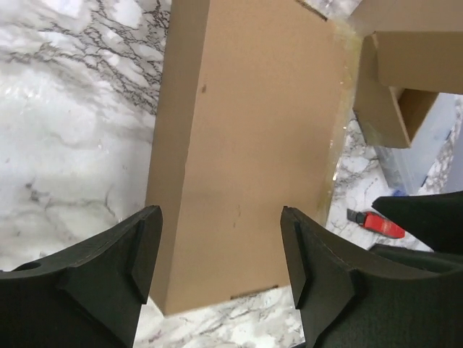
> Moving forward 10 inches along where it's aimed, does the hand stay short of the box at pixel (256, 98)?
no
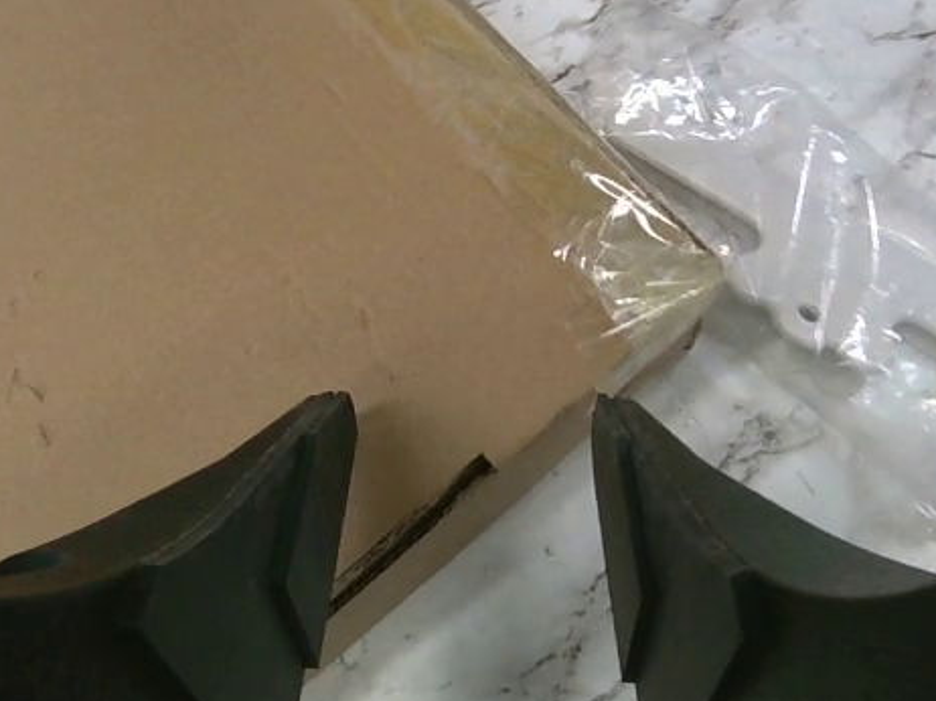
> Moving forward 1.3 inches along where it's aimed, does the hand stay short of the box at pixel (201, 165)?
yes
